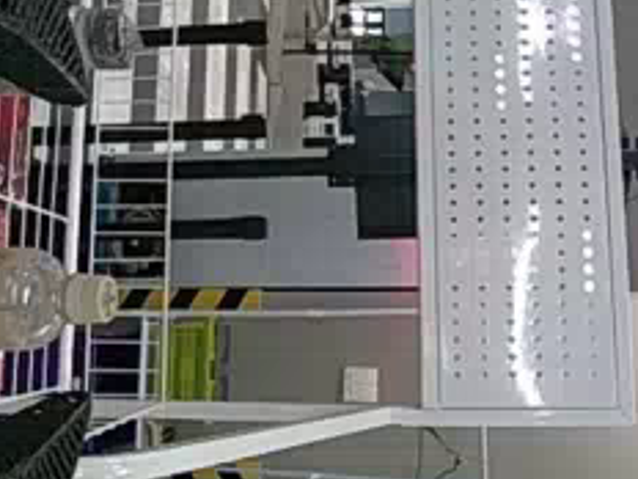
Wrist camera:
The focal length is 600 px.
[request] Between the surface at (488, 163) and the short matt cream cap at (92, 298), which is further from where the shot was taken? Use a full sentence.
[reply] Comparing the short matt cream cap at (92, 298) with the surface at (488, 163), the object at greater depth is the surface at (488, 163).
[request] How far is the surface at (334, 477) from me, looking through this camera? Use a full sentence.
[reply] The estimated depth of the surface at (334, 477) from the camera is 2.014 meters.
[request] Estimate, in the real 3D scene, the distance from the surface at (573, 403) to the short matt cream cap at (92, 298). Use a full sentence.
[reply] The direct distance between the surface at (573, 403) and the short matt cream cap at (92, 298) works out to 0.420 meters.
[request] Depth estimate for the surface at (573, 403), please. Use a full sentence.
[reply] The surface at (573, 403) has a depth from the camera of 0.533 meters.
